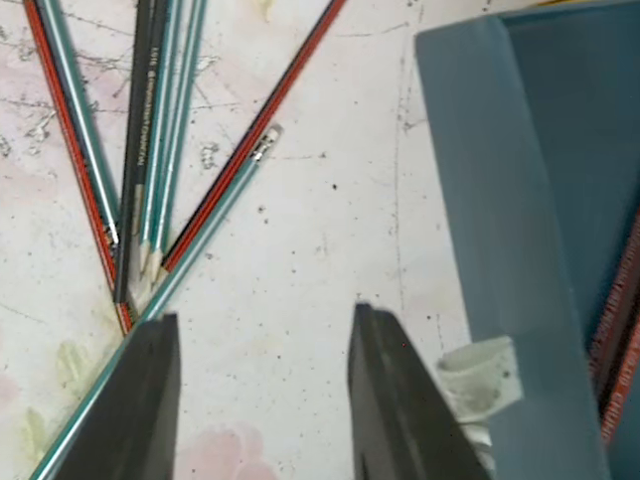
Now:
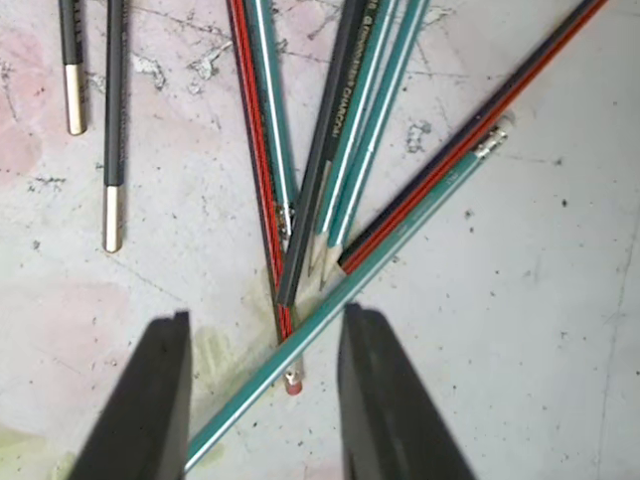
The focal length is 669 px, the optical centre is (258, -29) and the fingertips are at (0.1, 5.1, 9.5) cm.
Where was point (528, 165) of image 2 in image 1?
[299, 162]
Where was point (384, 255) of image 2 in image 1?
[198, 254]
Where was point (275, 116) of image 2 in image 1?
[95, 159]
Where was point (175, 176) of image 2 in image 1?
[26, 221]
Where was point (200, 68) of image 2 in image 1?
[35, 134]
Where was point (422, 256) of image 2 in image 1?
[231, 250]
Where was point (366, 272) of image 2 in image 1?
[186, 270]
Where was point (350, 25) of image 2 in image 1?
[139, 80]
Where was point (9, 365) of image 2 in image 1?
out of view
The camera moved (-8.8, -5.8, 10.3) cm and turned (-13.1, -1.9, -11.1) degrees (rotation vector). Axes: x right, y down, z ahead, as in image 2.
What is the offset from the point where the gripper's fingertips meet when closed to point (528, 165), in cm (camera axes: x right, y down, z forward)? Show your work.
Match in image 1: (299, 162)
Lens distortion: small
Without the rotation = (299, 162) rotated by (13.1, 1.9, 11.1) degrees = (298, 11)
Parallax in x = 298 − 528 = -230 px
Pixels from centre = 298 − 258 = 40 px
Depth = (focal length × move right − pixels from centre × move ahead) / parallax = (669 × (-8.8) − 40 × 10.3) / (-230) = (-5887.2 − 412) / (-230) = -6299.2 / (-230) = 27.4 cm
Right of the camera ≈ 11.1 cm
Down from the camera ≈ 7.4 cm
From the fingertips = (right, down, depth) − fingertips = (11.1, 7.4, 27.4) − (0.1, 5.1, 9.5) = (11.0, 2.3, 17.9) cm
Would the fingertips close on that exact spot? no
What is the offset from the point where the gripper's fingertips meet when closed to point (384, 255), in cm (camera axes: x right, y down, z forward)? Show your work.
Match in image 1: (198, 254)
Lens distortion: small
Without the rotation = (198, 254) rotated by (13.1, 1.9, 11.1) degrees = (188, 74)
Parallax in x = 188 − 384 = -196 px
Pixels from centre = 188 − 258 = -70 px
Depth = (focal length × move right − pixels from centre × move ahead) / parallax = (669 × (-8.8) − (-70) × 10.3) / (-196) = (-5887.2 − (-721)) / (-196) = -5166.2 / (-196) = 26.4 cm
Right of the camera ≈ 5.0 cm
Down from the camera ≈ 10.5 cm
From the fingertips = (right, down, depth) − fingertips = (5.0, 10.5, 26.4) − (0.1, 5.1, 9.5) = (4.9, 5.4, 16.9) cm
Would the fingertips close on that exact spot? no
